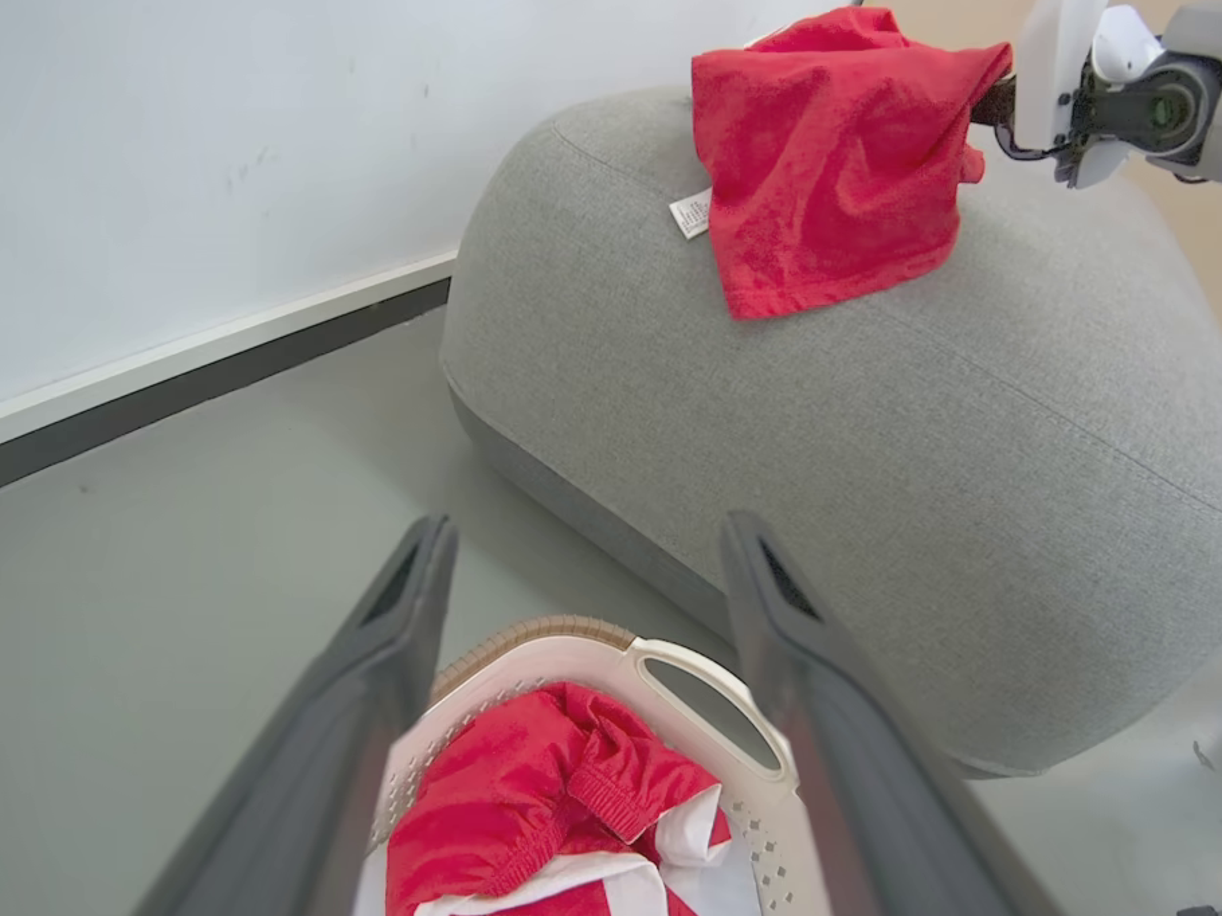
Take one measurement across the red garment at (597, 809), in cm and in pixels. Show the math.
Actual size ~ 16.3 cm
Opposite edges: (408, 809), (717, 809)
Size in pixels = 717 - 408 = 309 px
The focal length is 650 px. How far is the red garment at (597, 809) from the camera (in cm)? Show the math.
Distance from the camera = focal length * actual size / size in pixels = 650 * 16.3 / 309 = 34.3 cm
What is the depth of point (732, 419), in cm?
40.9
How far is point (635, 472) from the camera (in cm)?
46.7
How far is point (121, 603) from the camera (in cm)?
45.2
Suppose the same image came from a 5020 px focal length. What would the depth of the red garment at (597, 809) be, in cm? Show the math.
Distance from the camera = focal length * actual size / size in pixels = 5020 * 16.3 / 309 = 264.8 cm
